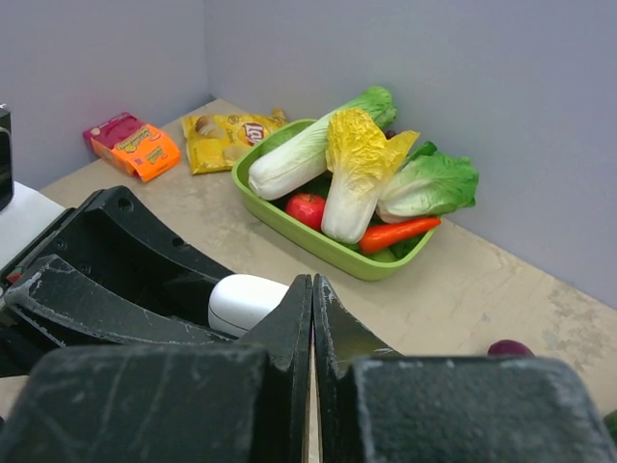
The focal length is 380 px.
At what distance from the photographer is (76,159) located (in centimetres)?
75.6

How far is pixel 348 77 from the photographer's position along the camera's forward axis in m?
0.726

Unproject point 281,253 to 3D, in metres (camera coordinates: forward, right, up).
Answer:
(0.661, -0.059, -0.028)

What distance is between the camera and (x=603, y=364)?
60.2 cm

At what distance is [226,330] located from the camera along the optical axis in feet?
0.567

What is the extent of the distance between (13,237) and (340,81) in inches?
26.82

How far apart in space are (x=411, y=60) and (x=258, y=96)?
0.382m

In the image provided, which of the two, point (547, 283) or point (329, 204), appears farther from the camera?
point (547, 283)

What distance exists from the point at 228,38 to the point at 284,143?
0.382 m

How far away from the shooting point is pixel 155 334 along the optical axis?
0.522 feet

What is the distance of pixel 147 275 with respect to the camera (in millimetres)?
195

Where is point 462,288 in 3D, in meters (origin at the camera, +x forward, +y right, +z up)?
(0.665, 0.257, -0.091)

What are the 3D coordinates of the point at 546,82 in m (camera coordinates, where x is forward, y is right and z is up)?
(0.550, 0.337, 0.227)

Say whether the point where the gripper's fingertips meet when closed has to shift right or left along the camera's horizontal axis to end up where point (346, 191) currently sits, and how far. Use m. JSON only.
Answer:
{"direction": "right", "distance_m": 0.048}

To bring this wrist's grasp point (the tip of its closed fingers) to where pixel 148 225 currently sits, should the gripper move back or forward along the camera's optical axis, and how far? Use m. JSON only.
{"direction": "forward", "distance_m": 0.040}

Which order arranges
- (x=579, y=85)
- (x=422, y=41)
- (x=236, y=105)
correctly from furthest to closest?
(x=236, y=105)
(x=422, y=41)
(x=579, y=85)

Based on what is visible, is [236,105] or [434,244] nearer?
[434,244]

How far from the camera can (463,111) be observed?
641 mm

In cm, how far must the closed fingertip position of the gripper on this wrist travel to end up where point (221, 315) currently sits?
4.8

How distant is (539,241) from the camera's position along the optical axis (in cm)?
69.5

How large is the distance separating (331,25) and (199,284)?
64.9 centimetres

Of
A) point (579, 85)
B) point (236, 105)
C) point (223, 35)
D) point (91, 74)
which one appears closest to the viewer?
point (579, 85)

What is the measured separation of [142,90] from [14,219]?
75.4 centimetres

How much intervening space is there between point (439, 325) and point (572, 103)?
385 millimetres

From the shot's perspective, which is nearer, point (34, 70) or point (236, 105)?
point (34, 70)

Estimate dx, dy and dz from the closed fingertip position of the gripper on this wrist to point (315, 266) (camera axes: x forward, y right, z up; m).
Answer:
(0.502, 0.001, -0.032)

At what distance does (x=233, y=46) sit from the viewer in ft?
2.753
